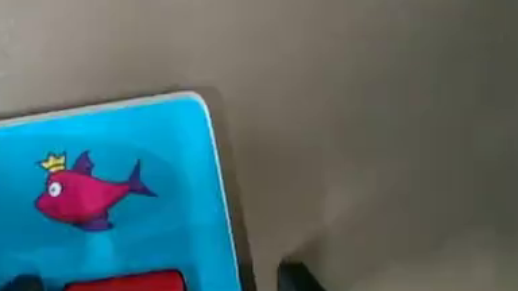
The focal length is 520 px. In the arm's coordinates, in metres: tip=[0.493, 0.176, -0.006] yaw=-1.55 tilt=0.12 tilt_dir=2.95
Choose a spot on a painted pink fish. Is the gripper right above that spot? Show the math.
Painted pink fish: pixel (84, 189)
Spot straight below the gripper: (166, 268)
Offset right in the image ~ -0.019 m
Offset up in the image ~ 0.031 m
Image right, in the arm's axes = (cos(yaw), sin(yaw)) = (cos(-1.55), sin(-1.55)) = (0.021, -1.000)
Image up, in the arm's axes = (-sin(yaw), cos(yaw)) = (1.000, 0.021)
Move = offset right * image right + offset up * image up = -0.019 * (0.021, -1.000) + 0.031 * (1.000, 0.021) = (0.031, 0.020) m
New position = tip + move = (0.493, 0.176) + (0.031, 0.020) = (0.524, 0.196) m
Distance to move = sqrt(0.031**2 + 0.020**2) = 0.037 m
Lined up (within 0.02 m)? 0.037 >= 0.02, so no
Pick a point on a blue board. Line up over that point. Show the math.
Blue board: pixel (73, 146)
Spot straight below the gripper: (166, 268)
Offset right in the image ~ -0.021 m
Offset up in the image ~ 0.043 m
Image right, in the arm's axes = (cos(yaw), sin(yaw)) = (cos(-1.55), sin(-1.55)) = (0.021, -1.000)
Image up, in the arm's axes = (-sin(yaw), cos(yaw)) = (1.000, 0.021)
Move = offset right * image right + offset up * image up = -0.021 * (0.021, -1.000) + 0.043 * (1.000, 0.021) = (0.043, 0.022) m
New position = tip + move = (0.493, 0.176) + (0.043, 0.022) = (0.536, 0.198) m
Distance to move = sqrt(0.043**2 + 0.022**2) = 0.048 m
Lined up already (within 0.02 m)? 0.048 >= 0.02, so no
